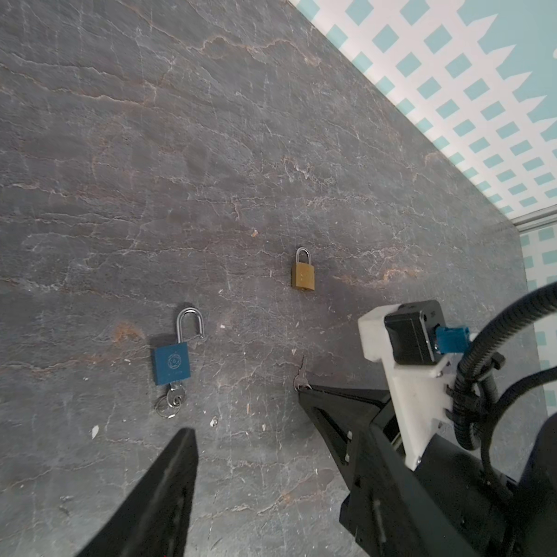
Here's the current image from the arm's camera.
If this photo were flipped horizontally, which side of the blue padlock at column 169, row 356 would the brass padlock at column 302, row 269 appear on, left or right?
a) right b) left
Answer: b
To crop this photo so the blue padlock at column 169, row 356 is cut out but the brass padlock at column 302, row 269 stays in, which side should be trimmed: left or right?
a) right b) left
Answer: b
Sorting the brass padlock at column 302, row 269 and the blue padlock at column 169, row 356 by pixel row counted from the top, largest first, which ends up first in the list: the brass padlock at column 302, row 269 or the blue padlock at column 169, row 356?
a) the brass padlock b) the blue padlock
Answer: b
